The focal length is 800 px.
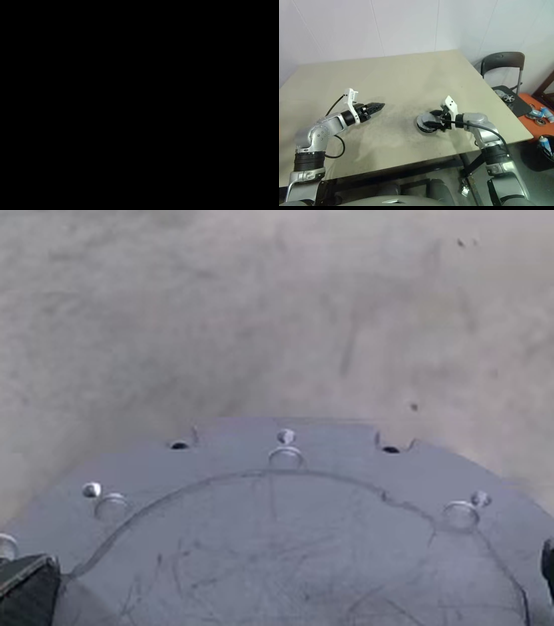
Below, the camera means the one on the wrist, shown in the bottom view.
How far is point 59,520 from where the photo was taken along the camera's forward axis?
113 mm

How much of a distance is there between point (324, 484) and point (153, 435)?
0.259 ft

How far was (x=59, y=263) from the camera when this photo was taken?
24.6cm

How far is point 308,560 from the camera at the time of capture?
10.3 cm

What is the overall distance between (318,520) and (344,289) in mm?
113

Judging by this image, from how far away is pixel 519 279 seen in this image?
20.1 cm

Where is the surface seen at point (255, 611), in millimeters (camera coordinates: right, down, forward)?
(-3, 24, 98)

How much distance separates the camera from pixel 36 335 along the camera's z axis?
22.1cm

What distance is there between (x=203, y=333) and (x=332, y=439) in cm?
9.2

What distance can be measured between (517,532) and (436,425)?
0.064 m

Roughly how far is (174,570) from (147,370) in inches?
4.16

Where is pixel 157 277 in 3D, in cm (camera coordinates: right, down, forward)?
(-3.4, -4.0, 23.1)

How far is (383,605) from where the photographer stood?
97 millimetres

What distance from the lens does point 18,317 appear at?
0.228m

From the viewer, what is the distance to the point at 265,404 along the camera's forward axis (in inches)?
7.28

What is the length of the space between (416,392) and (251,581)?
0.089 meters

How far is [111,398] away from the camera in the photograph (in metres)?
0.197

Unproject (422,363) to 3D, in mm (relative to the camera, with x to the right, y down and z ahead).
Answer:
(33, -12, 186)
